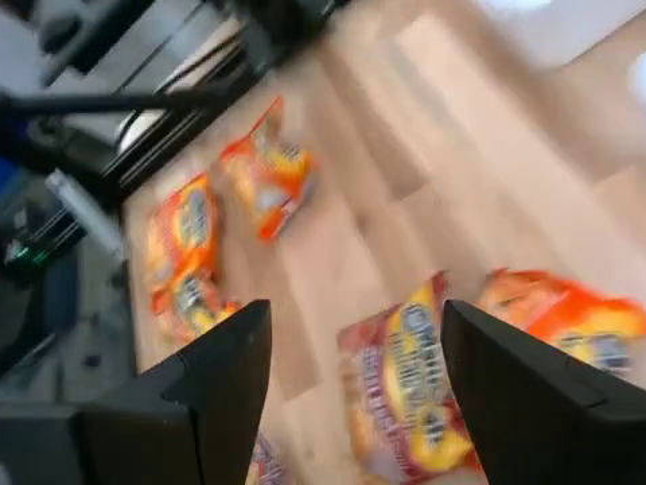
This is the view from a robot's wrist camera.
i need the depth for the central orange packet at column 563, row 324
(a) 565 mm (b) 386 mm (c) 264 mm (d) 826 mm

(c) 264 mm

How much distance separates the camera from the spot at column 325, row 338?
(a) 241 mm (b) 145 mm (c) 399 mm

(c) 399 mm

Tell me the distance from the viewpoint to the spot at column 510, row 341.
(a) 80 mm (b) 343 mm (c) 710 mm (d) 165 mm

(a) 80 mm

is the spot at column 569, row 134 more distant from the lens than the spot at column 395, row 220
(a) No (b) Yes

(a) No

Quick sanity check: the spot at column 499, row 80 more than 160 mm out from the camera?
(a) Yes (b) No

(a) Yes

